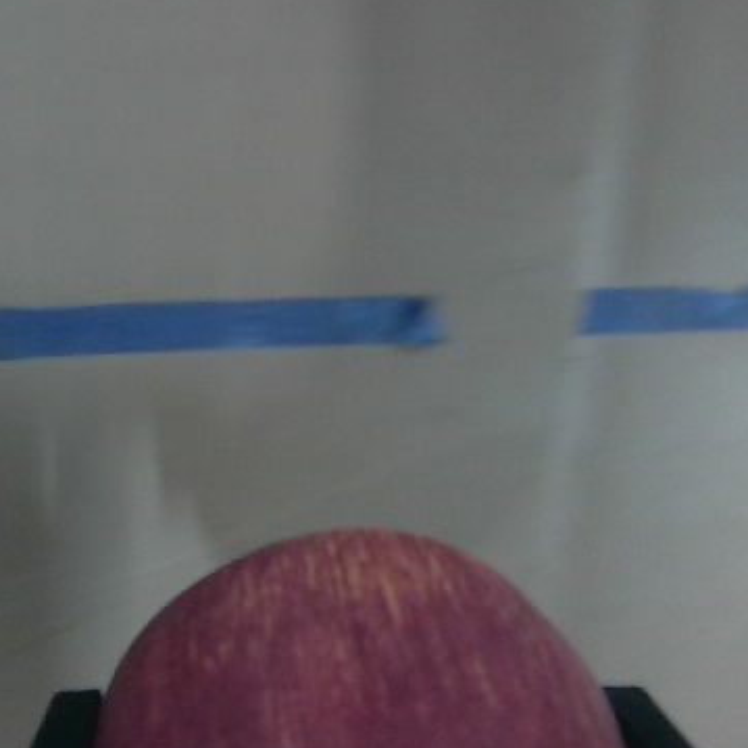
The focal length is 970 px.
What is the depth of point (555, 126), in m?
0.195
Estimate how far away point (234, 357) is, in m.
0.201
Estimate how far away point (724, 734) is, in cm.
24.2
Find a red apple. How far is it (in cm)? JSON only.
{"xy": [355, 705], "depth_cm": 11.4}
